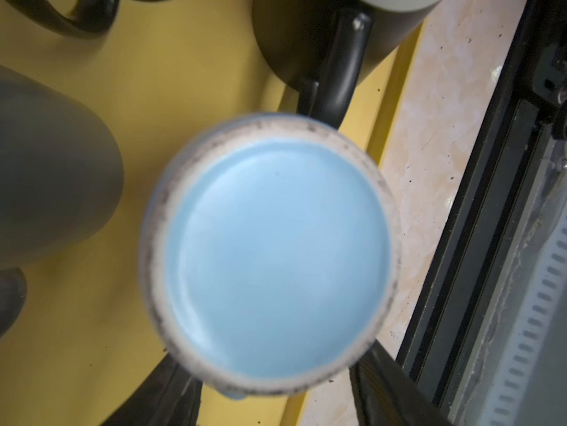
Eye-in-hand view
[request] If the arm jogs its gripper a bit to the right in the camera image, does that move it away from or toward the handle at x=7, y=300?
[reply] Away from.
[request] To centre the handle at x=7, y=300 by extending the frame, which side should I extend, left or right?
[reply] Left.
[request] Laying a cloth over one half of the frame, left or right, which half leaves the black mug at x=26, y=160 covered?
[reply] Left.
